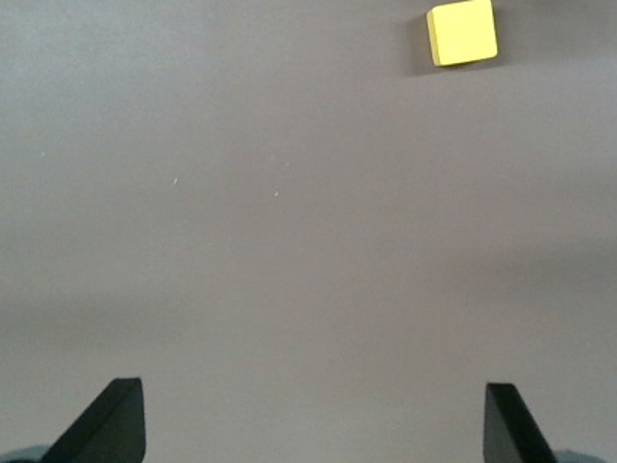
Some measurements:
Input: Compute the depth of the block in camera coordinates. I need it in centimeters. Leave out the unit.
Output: 47.2
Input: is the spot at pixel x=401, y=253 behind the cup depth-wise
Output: Can't see any cup
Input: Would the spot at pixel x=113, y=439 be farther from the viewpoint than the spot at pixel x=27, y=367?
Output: No
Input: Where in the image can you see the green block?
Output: Not in frame
